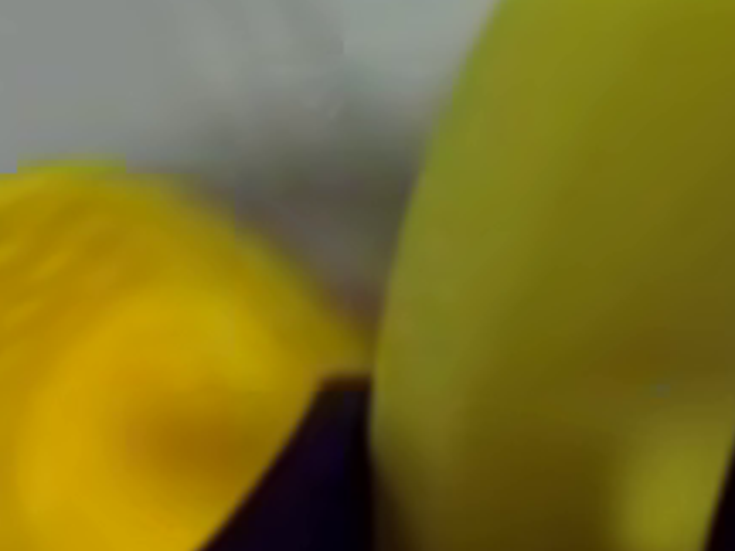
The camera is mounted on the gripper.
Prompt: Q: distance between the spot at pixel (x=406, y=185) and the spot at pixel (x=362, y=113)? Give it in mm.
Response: 26 mm

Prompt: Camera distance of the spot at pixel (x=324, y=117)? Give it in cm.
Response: 38.7 cm

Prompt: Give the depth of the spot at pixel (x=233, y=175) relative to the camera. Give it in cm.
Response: 40.1 cm

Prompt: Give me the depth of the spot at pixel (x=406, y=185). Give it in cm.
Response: 37.6 cm

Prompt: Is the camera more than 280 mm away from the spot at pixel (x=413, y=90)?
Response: yes

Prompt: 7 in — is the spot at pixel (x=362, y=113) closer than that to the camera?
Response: no

